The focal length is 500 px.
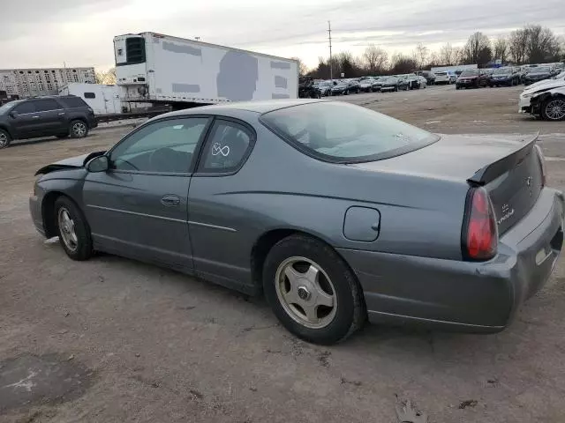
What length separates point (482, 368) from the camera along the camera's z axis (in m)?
2.78

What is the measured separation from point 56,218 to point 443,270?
3994mm

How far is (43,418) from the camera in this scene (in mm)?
2615

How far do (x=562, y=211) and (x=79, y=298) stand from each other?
3643 mm

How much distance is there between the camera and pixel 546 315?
3.26 meters

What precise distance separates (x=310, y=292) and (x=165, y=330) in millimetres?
1123

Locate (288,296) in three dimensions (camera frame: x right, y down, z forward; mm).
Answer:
(36, 537, 3162)

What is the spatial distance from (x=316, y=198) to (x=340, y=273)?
44 centimetres

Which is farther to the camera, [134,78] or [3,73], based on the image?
[3,73]

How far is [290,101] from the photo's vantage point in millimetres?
3902

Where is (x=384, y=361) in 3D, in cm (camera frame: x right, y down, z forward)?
(59, 87, 291)

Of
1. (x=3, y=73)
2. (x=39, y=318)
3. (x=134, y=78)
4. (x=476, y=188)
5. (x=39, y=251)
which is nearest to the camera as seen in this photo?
(x=476, y=188)

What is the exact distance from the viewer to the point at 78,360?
314cm

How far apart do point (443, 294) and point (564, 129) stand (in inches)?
455

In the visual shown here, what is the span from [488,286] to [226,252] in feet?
5.52

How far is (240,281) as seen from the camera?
3.40 meters

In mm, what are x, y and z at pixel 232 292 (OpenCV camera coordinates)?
(-401, 649, 4031)

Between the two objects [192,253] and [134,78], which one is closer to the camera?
[192,253]

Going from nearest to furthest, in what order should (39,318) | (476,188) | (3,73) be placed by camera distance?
1. (476,188)
2. (39,318)
3. (3,73)

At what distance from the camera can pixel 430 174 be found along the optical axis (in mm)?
2660

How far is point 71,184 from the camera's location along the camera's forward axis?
4.65 metres

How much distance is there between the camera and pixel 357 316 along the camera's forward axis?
287cm
